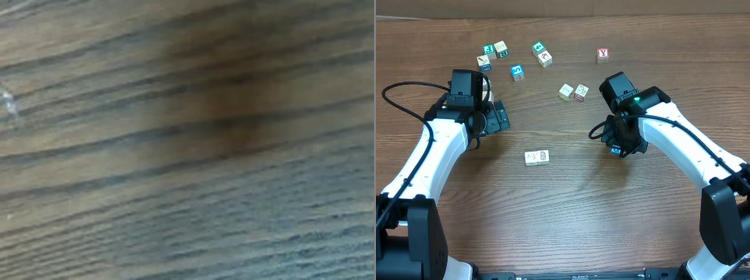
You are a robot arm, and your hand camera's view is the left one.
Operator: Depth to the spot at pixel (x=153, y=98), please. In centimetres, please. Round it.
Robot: 15 centimetres
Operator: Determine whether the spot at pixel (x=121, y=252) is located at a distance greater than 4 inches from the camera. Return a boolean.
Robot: true
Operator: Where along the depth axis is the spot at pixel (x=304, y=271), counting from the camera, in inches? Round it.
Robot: 6 inches
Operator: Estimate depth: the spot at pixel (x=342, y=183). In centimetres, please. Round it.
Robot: 15 centimetres
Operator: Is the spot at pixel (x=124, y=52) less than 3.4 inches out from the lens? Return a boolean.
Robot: false
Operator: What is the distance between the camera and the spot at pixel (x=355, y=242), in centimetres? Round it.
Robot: 16 centimetres
